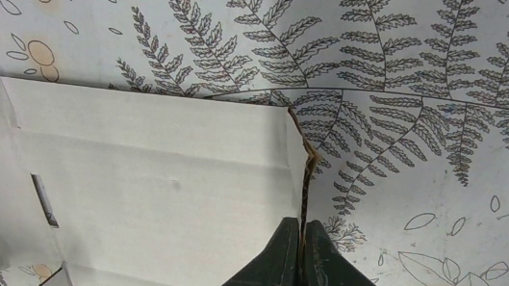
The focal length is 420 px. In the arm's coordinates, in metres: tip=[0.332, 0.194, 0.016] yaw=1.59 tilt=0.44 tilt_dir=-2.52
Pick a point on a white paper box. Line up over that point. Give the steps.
White paper box: pixel (169, 171)
Spot straight below the gripper: (312, 207)
Offset right in the image: about -0.060 m
Offset up in the image: about 0.008 m
Image right, in the arm's axes = (cos(yaw), sin(yaw)) = (cos(1.59), sin(1.59)) = (-0.019, 1.000)
Image up, in the arm's axes = (-sin(yaw), cos(yaw)) = (-1.000, -0.019)
Move = offset right * image right + offset up * image up = -0.060 * (-0.019, 1.000) + 0.008 * (-1.000, -0.019) = (-0.007, -0.060) m
Goal = tip + move = (0.332, 0.194) + (-0.007, -0.060) = (0.325, 0.134) m
Distance to move = sqrt((-0.007)^2 + (-0.060)^2) = 0.060 m
Lined up before moving (within 0.02 m)? 0.060 >= 0.02, so no
